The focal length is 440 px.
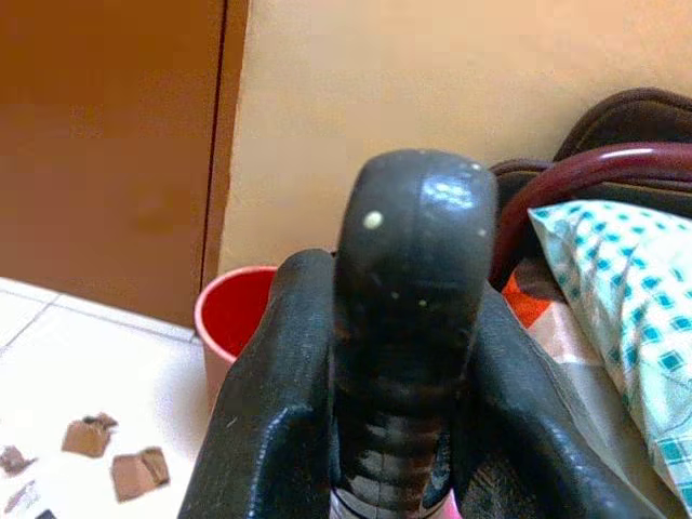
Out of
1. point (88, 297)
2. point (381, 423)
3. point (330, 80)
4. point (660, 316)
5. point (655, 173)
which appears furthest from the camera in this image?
point (88, 297)

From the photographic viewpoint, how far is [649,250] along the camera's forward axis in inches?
18.11

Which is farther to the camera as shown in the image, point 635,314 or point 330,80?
point 330,80

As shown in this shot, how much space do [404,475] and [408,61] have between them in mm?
679

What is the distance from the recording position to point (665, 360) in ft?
1.208

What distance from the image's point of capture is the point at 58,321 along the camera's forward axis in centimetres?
101.0

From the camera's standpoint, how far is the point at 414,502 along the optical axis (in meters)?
0.074

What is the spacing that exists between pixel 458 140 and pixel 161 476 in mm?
787

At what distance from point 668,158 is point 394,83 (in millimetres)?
385

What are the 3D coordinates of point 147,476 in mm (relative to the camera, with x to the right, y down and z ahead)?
(-360, 402, 795)

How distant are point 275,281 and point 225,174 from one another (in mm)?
780

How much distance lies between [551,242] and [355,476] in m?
0.561

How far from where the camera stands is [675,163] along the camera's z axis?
575 millimetres

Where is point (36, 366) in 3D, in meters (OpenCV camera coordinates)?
(-0.642, 0.234, 0.913)

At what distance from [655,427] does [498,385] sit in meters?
0.375

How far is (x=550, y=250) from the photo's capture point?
56.8 cm

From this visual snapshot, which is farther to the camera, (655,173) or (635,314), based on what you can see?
(655,173)

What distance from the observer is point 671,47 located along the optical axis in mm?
609

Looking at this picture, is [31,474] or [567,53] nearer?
[567,53]

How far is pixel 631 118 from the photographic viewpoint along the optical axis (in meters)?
0.635

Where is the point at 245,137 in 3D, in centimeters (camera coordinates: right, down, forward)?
(-17.8, -20.0, 77.5)

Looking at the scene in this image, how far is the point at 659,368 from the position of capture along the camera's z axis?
0.368 metres

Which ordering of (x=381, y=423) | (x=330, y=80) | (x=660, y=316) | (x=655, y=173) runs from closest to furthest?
1. (x=381, y=423)
2. (x=660, y=316)
3. (x=655, y=173)
4. (x=330, y=80)
